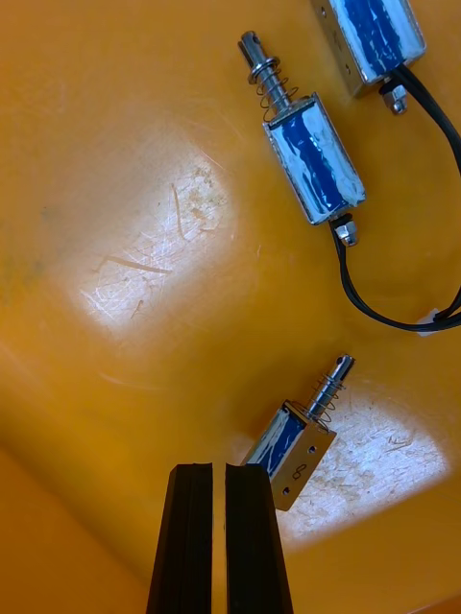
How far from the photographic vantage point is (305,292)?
0.120 meters

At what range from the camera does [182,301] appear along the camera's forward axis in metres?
0.125

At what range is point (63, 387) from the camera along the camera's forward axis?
5.46 inches

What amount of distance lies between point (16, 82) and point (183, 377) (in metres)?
0.106

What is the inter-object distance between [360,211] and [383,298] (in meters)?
0.028

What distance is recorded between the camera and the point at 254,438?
137mm

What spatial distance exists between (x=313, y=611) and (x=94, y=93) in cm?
21.4

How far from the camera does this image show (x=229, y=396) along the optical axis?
13.3 centimetres

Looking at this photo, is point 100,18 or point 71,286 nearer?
point 100,18

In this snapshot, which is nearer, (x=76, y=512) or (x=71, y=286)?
(x=71, y=286)

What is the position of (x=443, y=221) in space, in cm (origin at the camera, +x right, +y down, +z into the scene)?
(6.5, -2.3, 11.0)

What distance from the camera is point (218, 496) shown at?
14.5cm

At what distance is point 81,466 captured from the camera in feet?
0.487

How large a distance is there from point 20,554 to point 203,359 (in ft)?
0.325

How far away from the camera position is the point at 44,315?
131 mm

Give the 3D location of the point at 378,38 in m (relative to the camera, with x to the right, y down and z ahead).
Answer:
(0.037, -0.061, 0.088)

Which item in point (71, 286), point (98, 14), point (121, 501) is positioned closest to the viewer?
point (98, 14)

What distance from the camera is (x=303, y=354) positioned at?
126mm

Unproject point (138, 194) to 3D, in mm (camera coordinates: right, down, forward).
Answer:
(-26, -32, 117)

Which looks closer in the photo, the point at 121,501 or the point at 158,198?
the point at 158,198

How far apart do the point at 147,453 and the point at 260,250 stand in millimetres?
88

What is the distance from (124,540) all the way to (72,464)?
4.2cm

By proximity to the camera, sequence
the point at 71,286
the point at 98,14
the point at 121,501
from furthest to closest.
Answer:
the point at 121,501 → the point at 71,286 → the point at 98,14
